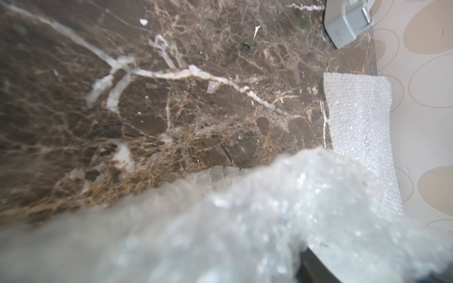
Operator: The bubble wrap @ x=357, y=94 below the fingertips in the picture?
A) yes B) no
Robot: B
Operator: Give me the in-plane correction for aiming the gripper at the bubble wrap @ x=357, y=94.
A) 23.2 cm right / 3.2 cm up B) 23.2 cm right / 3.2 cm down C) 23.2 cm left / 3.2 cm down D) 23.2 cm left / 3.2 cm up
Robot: A
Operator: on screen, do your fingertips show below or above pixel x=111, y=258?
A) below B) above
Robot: B
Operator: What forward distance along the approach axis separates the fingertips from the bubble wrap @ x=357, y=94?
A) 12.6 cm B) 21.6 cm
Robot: B
